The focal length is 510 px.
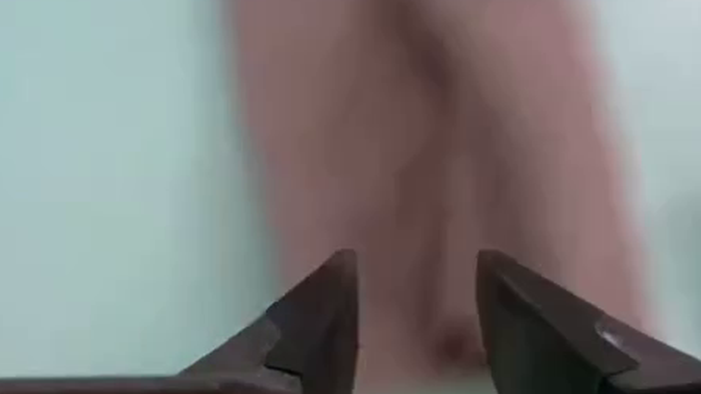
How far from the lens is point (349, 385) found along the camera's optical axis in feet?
0.300

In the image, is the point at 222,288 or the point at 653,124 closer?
the point at 222,288

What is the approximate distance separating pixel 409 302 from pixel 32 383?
15.5 centimetres

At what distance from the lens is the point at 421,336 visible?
0.598 ft

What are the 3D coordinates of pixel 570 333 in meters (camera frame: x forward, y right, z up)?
(0.068, 0.030, -0.019)

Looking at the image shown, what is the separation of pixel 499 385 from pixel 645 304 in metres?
0.163

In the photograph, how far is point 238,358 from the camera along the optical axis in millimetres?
63

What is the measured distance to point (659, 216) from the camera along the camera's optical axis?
0.767ft

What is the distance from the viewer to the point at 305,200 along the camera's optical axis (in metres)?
0.182

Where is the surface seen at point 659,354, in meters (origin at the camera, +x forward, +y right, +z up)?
(0.062, 0.039, -0.020)

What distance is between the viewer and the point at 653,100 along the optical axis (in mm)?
255

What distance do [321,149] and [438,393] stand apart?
0.098m

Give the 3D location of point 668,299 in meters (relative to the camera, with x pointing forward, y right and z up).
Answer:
(0.223, 0.144, -0.046)

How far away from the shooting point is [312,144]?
0.610 ft

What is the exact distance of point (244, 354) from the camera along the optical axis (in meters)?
0.065

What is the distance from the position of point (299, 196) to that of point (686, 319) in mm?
184

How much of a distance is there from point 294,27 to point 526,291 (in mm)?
146

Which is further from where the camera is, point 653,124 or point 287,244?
point 653,124

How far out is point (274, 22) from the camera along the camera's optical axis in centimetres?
19.3
